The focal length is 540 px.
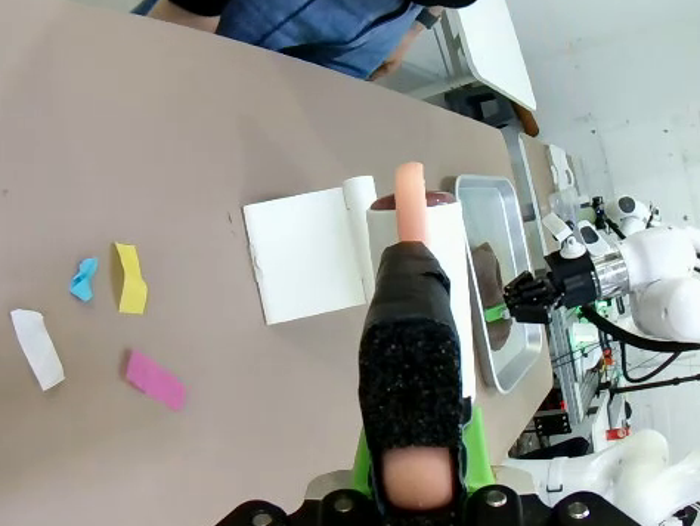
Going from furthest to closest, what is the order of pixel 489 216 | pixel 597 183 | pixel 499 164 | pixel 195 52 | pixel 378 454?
pixel 597 183
pixel 499 164
pixel 489 216
pixel 195 52
pixel 378 454

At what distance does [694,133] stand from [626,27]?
0.871 meters

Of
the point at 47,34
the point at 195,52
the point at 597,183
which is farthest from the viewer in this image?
the point at 597,183

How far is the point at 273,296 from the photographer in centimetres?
44.4

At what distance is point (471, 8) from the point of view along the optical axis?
47.40 inches

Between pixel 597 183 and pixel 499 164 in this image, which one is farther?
pixel 597 183

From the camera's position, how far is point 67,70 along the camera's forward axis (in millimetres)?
322

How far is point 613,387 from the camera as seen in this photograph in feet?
7.712

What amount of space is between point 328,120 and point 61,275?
0.360m

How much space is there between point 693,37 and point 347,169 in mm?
3513

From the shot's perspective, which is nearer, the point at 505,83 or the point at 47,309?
the point at 47,309

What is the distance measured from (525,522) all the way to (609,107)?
12.385 ft

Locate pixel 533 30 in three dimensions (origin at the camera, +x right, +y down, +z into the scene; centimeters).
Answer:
(125.3, -161.3, 332.5)

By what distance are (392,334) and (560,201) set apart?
2.309 m

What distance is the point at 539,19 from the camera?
10.522 ft

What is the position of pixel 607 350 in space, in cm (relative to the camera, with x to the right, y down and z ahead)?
(106.7, 36.6, 203.7)

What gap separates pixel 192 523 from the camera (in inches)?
13.43

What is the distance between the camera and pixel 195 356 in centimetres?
37.9

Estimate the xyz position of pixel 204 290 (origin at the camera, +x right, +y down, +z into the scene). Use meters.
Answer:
(-0.111, 0.021, 0.398)

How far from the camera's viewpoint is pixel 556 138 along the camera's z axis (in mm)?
3496

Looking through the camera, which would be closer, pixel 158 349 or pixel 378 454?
pixel 378 454

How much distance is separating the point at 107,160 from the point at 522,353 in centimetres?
82.6

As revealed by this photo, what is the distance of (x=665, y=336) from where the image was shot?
2.283ft
